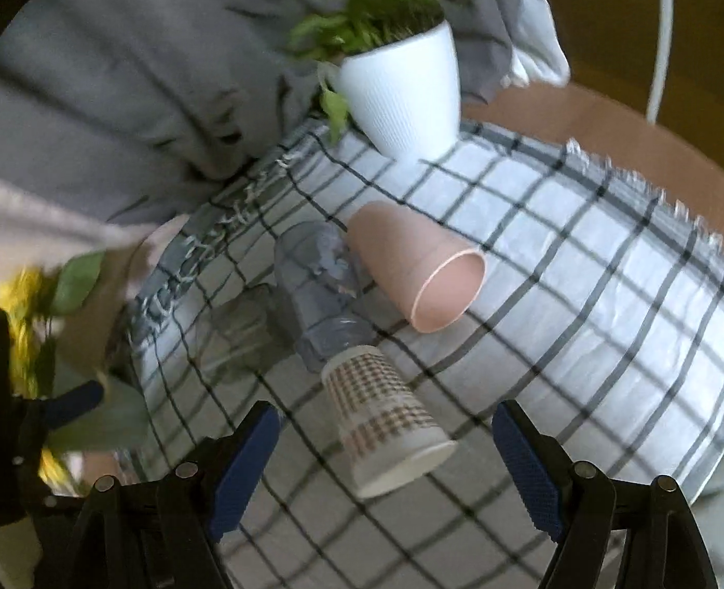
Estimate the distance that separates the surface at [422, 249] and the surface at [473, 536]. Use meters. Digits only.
0.213
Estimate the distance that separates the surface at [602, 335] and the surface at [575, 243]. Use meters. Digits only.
0.087
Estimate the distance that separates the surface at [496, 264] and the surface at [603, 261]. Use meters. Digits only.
0.101
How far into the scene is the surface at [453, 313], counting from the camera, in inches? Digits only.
9.9
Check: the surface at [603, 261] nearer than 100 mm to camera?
no
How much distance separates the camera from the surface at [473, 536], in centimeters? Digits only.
17.4
